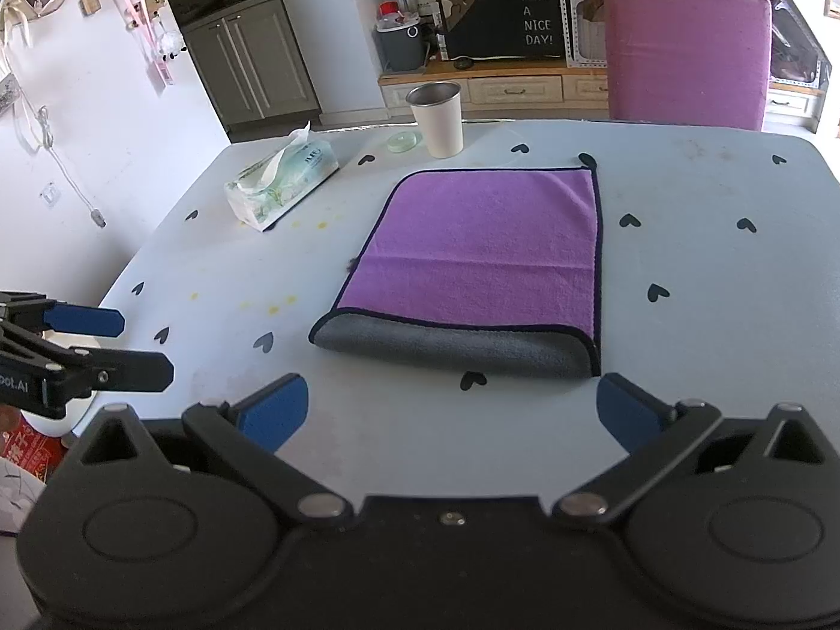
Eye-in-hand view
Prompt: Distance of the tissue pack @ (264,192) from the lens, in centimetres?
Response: 62.5 cm

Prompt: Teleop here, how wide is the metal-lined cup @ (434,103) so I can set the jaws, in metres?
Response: 0.066 m

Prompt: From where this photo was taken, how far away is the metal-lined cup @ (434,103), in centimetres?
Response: 61.2 cm

